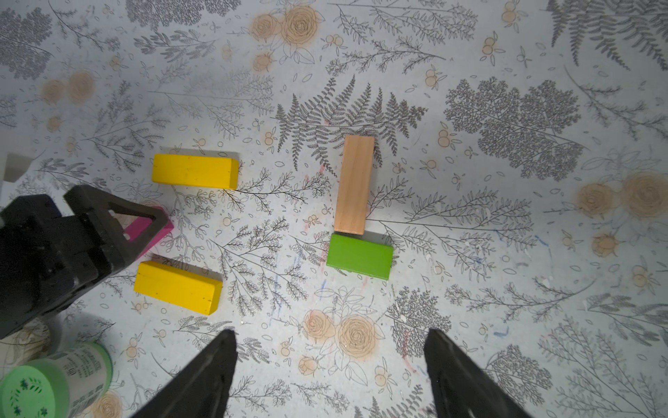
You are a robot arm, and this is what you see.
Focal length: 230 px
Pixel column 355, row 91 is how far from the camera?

248 millimeters.

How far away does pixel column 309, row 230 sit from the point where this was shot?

245 millimeters.

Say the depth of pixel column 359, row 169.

228 millimeters.

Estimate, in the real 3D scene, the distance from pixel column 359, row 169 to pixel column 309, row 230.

78 millimeters.

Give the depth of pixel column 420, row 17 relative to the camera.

244 millimeters.

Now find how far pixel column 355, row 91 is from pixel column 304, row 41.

79 millimeters.

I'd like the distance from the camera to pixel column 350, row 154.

230 millimeters.

